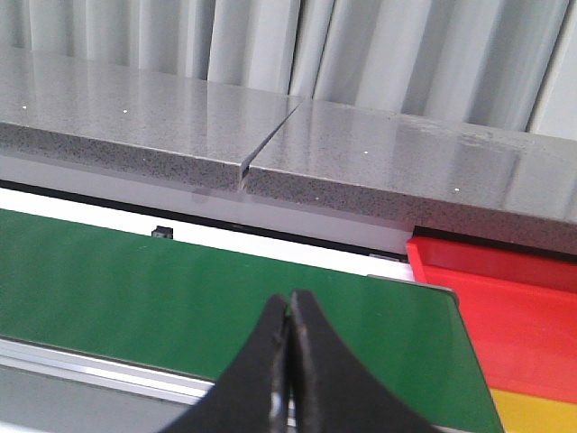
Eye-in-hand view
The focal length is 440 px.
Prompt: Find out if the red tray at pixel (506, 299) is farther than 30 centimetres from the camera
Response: yes

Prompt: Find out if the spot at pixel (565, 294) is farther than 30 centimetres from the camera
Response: yes

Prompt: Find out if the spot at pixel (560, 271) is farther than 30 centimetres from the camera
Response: yes

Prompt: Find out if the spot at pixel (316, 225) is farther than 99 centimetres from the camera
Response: no

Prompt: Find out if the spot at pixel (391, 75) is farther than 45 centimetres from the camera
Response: yes

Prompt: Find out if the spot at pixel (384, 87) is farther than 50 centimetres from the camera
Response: yes

